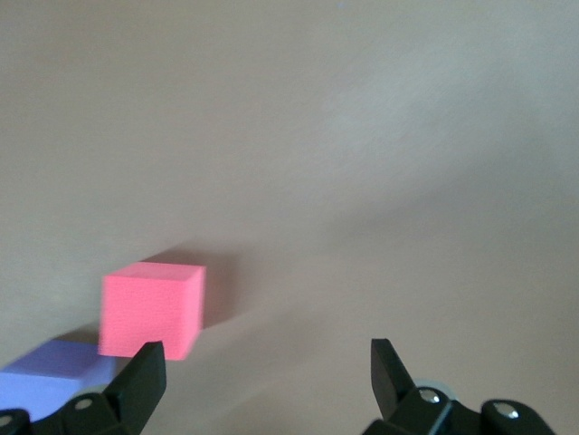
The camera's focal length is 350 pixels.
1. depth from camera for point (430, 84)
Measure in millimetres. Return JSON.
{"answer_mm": 313}
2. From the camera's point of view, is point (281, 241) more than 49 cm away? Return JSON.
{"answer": false}
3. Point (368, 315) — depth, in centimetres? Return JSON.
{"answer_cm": 32}
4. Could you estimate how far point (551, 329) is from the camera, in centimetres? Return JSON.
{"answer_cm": 33}
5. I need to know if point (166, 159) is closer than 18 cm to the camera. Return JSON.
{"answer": false}
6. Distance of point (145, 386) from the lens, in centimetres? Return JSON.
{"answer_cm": 13}
